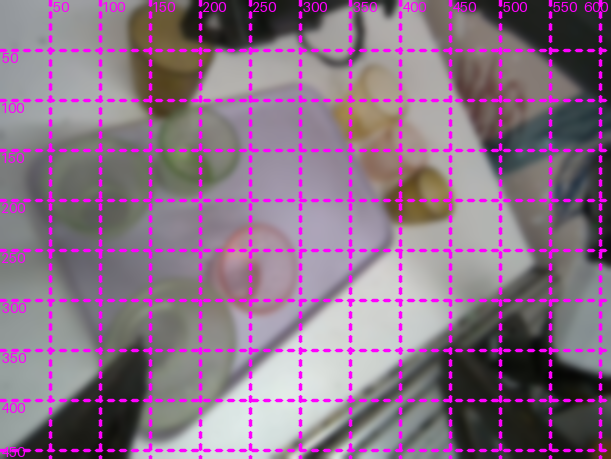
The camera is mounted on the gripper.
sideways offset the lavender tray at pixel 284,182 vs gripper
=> Something like 0.8 cm to the left.
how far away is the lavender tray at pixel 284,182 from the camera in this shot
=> Depth: 40.8 cm.
